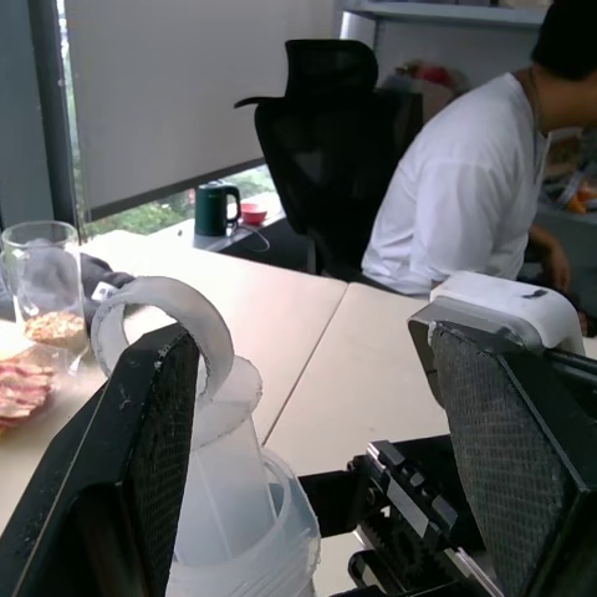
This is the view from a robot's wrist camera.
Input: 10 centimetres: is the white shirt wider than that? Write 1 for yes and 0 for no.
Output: 1
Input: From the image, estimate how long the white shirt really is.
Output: 39 centimetres.
